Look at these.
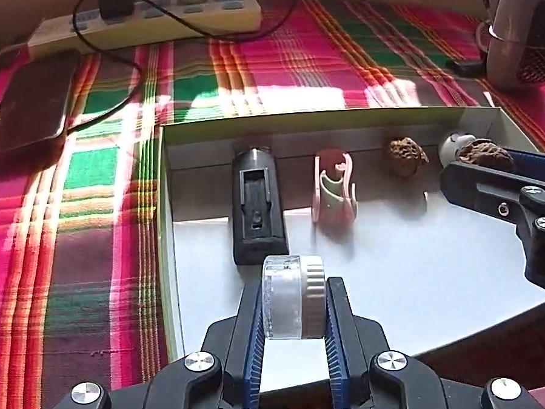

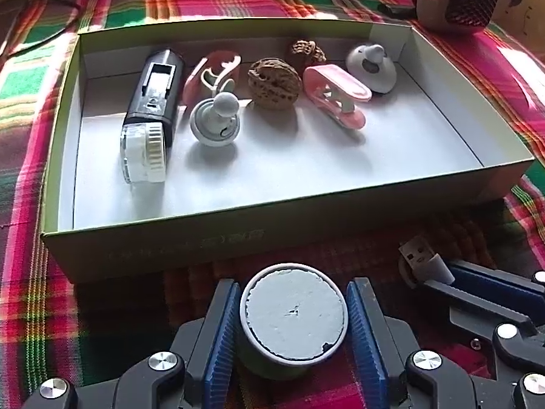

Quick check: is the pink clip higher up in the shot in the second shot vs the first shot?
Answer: yes
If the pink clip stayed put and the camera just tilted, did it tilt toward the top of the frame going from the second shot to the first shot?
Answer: yes
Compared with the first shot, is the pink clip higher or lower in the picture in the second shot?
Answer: higher
